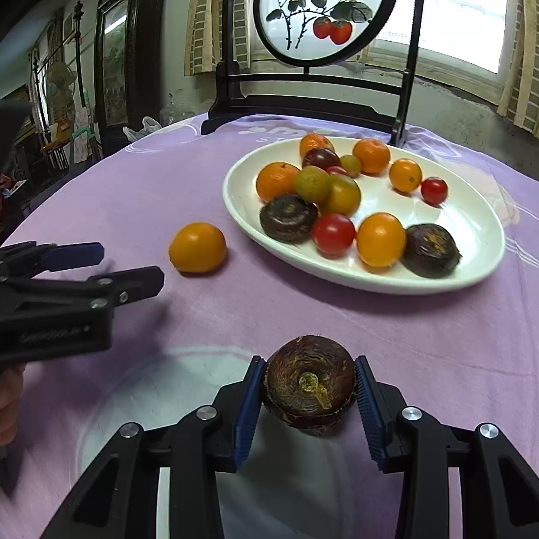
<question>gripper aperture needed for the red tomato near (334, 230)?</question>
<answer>2.9 centimetres</answer>
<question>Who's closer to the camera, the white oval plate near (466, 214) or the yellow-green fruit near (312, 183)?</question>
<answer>the yellow-green fruit</answer>
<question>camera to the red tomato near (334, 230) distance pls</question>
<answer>17.3 centimetres</answer>
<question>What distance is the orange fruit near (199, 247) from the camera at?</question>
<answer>16.4 centimetres</answer>
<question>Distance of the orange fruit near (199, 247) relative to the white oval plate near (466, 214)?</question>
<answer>25.4 centimetres</answer>
